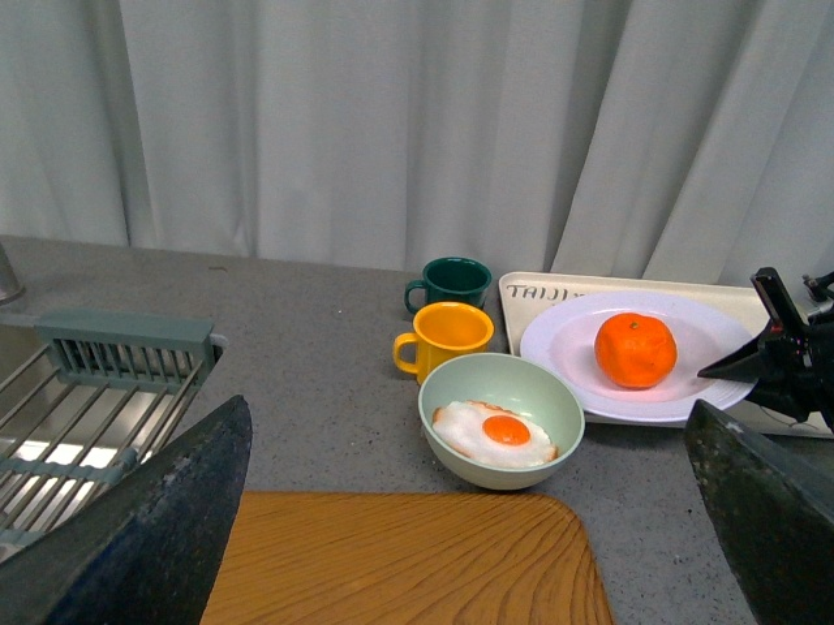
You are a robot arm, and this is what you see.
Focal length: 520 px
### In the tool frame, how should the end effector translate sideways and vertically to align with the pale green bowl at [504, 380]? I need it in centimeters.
7.1 right and 21.8 down

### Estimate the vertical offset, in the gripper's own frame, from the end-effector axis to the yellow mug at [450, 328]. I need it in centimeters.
20.2 down

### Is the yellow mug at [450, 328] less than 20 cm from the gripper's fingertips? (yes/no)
No.

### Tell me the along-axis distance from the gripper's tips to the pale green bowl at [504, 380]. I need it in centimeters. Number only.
30.3

